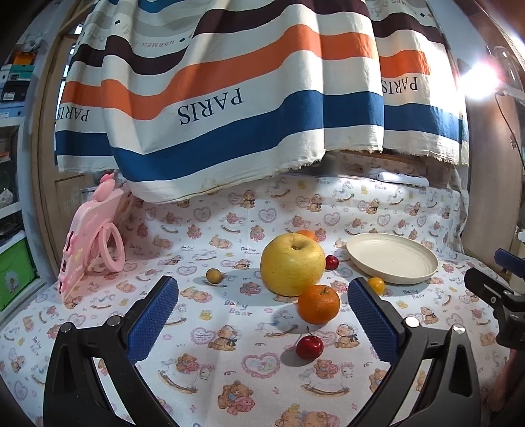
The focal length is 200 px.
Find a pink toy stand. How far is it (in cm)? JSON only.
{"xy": [92, 229], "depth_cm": 23.0}
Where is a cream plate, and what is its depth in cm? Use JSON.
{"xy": [398, 260], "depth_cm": 32.2}
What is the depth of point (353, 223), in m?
0.404
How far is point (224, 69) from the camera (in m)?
0.296
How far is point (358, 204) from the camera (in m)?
0.384
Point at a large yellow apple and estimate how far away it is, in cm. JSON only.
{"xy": [292, 260], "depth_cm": 23.8}
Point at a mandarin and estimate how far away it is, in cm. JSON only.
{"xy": [318, 303], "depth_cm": 19.7}
